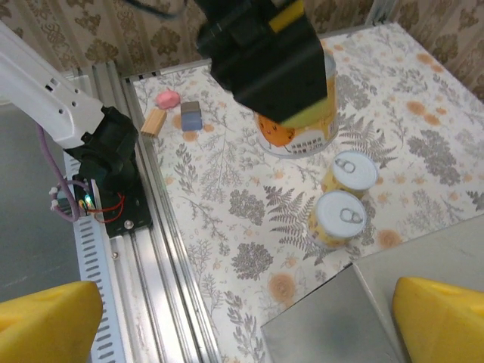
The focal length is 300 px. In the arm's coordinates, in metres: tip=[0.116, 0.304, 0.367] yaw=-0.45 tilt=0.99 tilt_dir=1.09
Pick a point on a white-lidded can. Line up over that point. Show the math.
White-lidded can: pixel (336, 219)
Spot straight below the gripper: (233, 346)
Gap right in the picture: about 0.147 m
Gap up in the picture: about 0.155 m
Picture right, in the arm's axes = (cos(yaw), sin(yaw)) = (cos(-0.45), sin(-0.45)) = (0.900, -0.435)
Picture up, in the arm's axes = (-sin(yaw), cos(yaw)) = (0.435, 0.900)
Move = gap right * picture right + gap up * picture up = 0.147 * (0.900, -0.435) + 0.155 * (0.435, 0.900) = (0.200, 0.076) m
Goal = tip + move = (0.116, 0.304) + (0.200, 0.076) = (0.316, 0.380) m
Length of the move = sqrt(0.200^2 + 0.076^2) = 0.214 m
Already lined up (within 0.02 m)? 0.214 >= 0.02, so no
